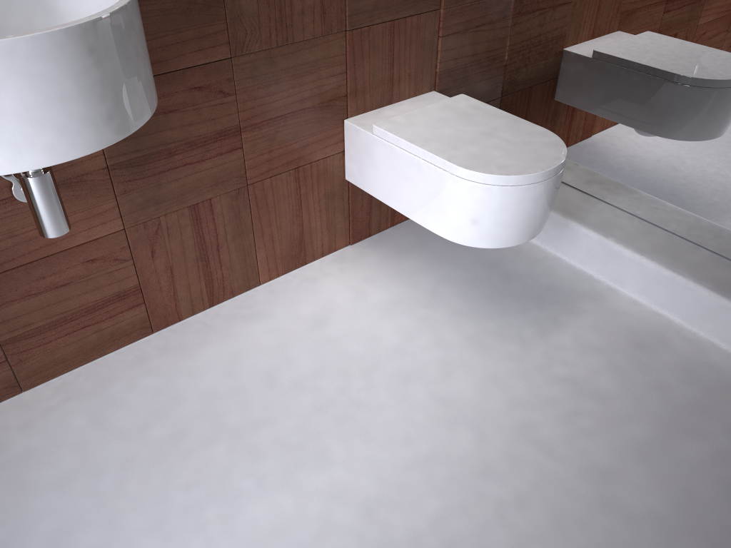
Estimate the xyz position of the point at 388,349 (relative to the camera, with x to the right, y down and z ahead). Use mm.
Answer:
(57, 188, 1566)

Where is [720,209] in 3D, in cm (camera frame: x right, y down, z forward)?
(90, -16, 161)

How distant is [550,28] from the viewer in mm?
1797

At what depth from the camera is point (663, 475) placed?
1277 millimetres

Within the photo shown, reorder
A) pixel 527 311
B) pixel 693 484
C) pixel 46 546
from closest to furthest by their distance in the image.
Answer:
pixel 46 546, pixel 693 484, pixel 527 311

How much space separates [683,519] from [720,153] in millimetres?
886

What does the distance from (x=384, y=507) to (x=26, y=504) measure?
693 mm

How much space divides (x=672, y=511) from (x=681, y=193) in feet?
2.80

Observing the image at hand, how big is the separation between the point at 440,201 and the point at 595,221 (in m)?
0.57

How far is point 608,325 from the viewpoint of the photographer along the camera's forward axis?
1.64m

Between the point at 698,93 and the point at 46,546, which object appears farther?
the point at 698,93

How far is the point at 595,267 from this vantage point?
180cm

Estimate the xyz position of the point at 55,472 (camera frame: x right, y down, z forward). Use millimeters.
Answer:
(-629, 401, 1283)

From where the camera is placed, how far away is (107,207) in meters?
1.37

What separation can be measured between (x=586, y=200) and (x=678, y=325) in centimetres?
46

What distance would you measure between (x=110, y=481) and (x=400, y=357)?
2.26ft

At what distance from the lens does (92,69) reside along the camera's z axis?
0.83 m

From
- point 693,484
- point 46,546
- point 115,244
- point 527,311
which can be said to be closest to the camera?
point 46,546

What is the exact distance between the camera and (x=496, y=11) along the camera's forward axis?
72.1 inches

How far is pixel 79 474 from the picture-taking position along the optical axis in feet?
4.20

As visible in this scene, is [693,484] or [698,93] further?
[698,93]

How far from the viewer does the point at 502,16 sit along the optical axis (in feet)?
6.09

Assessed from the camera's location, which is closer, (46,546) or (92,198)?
(46,546)
